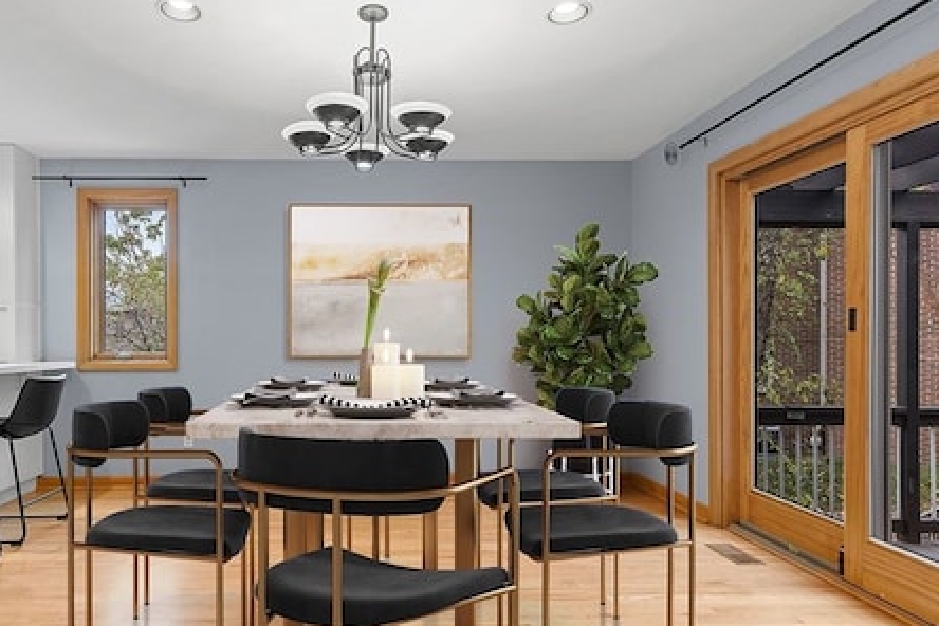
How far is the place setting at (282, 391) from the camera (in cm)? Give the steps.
Endpoints: (230, 398), (321, 398)
Physical span ≈ 32.3 cm
Span in the image = 321 - 230 = 91 px
Focal length ≈ 710 px
Distance = focal length · physical span / span in the image = 710 · 32.3 / 91 = 252.0 cm
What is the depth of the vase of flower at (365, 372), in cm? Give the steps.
Endpoints: (365, 347), (364, 398)
Physical span ≈ 17.6 cm
Span in the image = √((365 - 364)² + (398 - 347)²) = 51 px
Distance = focal length · physical span / span in the image = 710 · 17.6 / 51 = 245.0 cm
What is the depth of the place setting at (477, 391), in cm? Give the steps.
Endpoints: (426, 395), (516, 395)
Physical span ≈ 30.0 cm
Span in the image = 516 - 426 = 90 px
Distance = focal length · physical span / span in the image = 710 · 30.0 / 90 = 236.7 cm
